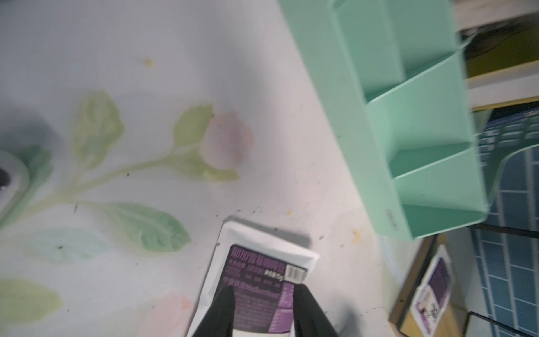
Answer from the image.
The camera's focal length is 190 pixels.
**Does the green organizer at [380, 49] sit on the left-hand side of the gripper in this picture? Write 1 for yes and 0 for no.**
0

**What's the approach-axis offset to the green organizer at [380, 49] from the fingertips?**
It's 12.6 centimetres.

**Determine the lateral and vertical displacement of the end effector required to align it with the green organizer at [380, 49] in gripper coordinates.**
It's 9.9 centimetres right and 10.8 centimetres up in the gripper's frame.

